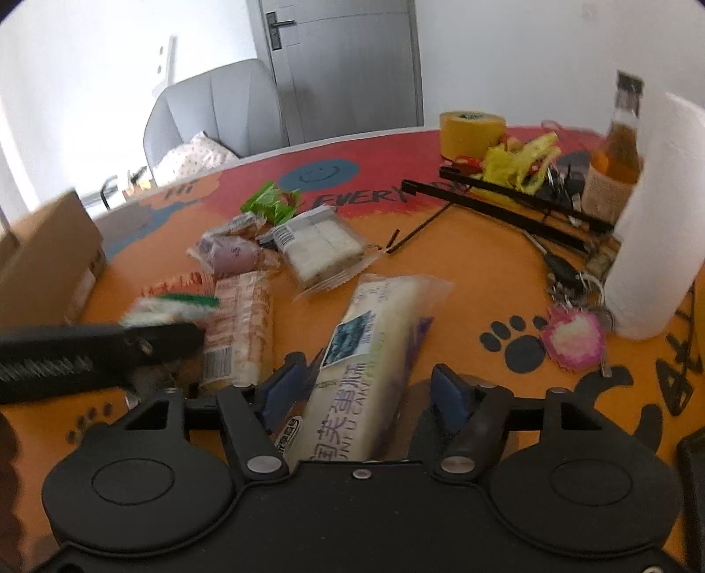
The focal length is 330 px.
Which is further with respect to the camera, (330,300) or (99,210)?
(99,210)

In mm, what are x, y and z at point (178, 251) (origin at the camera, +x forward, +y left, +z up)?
(288, 183, 40)

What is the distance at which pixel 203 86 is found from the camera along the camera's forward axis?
2.635 feet

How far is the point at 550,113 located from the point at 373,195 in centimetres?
68.2

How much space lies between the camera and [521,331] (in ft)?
0.583

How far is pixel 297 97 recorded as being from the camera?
1.580m

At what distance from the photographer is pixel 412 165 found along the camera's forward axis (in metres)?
0.356

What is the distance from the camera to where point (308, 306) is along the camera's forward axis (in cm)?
21.2

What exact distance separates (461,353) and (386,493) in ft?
0.437

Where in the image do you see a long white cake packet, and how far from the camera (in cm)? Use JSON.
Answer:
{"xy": [370, 348], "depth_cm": 14.2}

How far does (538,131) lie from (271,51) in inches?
62.17

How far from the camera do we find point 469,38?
897mm

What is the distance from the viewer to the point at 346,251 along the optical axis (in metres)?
0.216

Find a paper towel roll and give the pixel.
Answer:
(661,221)

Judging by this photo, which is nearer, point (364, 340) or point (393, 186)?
point (364, 340)

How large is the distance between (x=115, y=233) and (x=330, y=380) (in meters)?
0.412

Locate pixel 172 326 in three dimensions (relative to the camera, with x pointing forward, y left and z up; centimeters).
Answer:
(13.0, 8.5, -1.6)

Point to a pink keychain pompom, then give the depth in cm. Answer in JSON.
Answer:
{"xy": [573, 340], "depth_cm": 15.9}

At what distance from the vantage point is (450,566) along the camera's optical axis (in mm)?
32

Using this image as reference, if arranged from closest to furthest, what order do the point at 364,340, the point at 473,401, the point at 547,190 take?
1. the point at 473,401
2. the point at 364,340
3. the point at 547,190
